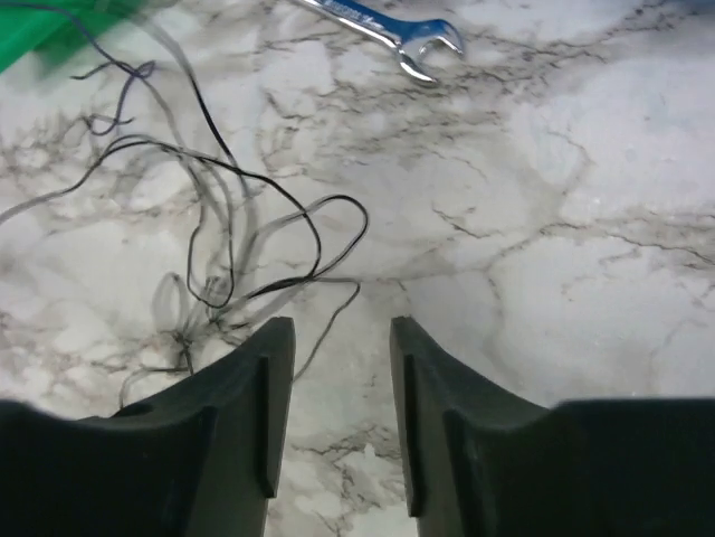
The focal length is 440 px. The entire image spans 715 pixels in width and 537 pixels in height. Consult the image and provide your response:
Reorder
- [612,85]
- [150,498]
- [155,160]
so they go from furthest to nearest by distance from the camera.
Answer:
[155,160], [612,85], [150,498]

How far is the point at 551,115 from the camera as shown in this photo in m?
0.191

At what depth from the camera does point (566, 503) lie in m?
0.033

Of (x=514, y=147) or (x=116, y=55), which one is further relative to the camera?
(x=116, y=55)

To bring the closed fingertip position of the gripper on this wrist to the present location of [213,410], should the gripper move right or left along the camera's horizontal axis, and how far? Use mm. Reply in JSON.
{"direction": "left", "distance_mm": 18}

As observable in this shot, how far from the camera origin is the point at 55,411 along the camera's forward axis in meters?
0.297

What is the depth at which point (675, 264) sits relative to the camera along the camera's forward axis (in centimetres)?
17.7

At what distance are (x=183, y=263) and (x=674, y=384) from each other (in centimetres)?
25.2

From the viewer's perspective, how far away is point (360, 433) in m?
0.224

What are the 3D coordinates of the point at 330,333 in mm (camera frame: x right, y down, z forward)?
(-16, 33, 228)

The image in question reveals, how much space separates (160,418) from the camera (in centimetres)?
6.7

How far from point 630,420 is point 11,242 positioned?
0.386 m

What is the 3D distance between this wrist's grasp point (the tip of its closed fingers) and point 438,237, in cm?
8.2

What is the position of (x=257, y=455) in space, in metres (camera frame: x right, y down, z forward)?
(-0.022, 0.039, 0.092)

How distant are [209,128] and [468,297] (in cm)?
17.3

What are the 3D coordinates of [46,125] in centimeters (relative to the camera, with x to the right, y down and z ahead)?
(-21.4, -9.9, 29.5)

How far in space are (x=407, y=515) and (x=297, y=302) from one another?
120 millimetres

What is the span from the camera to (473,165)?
0.665ft

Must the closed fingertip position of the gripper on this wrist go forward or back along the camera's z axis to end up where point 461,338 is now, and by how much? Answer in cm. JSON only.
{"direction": "forward", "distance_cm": 5.7}

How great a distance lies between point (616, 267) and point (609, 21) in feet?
0.341

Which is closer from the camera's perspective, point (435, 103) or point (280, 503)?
point (435, 103)

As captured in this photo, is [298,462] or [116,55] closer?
[298,462]

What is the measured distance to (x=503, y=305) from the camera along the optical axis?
0.655 ft

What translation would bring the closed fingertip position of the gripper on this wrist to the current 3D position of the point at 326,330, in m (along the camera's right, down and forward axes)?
(-0.011, 0.011, 0.080)

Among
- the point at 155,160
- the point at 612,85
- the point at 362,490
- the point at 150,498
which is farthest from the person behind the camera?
the point at 155,160

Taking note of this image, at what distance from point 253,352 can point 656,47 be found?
19.8 centimetres

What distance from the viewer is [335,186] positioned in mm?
226
